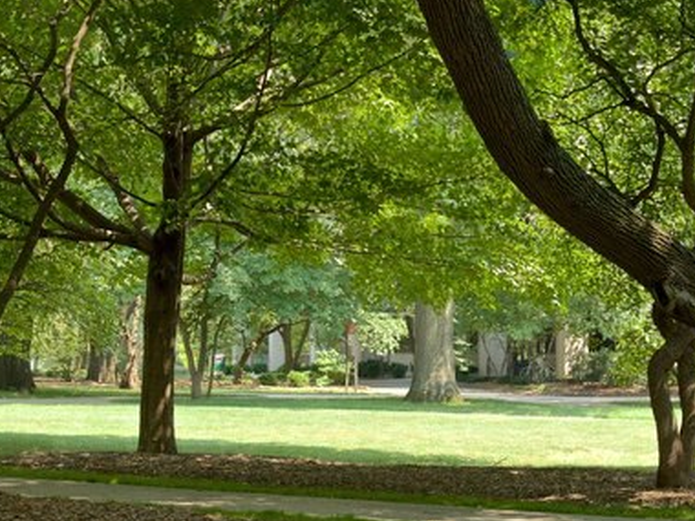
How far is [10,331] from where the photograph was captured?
89.2 feet

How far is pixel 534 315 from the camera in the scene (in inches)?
2178

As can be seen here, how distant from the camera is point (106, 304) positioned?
2975 cm

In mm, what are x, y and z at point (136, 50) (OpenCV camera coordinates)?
(-1974, -1973, 15347)

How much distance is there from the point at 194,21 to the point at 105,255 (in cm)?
1041

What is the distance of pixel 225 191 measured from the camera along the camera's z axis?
18.3 metres

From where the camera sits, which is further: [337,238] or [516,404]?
[516,404]

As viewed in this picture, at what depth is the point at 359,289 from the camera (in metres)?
23.6

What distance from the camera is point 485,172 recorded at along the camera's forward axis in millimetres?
19654

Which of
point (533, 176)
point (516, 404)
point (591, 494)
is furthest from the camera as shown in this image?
point (516, 404)

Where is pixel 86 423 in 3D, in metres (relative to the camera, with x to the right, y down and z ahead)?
(-5.37, 3.35, 34.48)

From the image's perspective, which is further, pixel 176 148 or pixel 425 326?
pixel 425 326

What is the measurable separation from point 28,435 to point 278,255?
910 cm

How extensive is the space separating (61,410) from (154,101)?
80.1ft

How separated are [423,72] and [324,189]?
2.46 metres

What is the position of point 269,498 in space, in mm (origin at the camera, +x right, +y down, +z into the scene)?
(-759, 2347, 16413)

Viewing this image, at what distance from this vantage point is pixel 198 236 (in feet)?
92.5

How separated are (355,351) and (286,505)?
176ft

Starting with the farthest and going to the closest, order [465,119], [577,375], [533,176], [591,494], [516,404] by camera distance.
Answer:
1. [577,375]
2. [516,404]
3. [465,119]
4. [591,494]
5. [533,176]

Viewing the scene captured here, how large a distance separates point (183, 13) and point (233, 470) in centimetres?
638

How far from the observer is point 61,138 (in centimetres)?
1848

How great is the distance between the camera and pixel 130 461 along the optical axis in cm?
1988

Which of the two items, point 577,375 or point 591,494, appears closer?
point 591,494
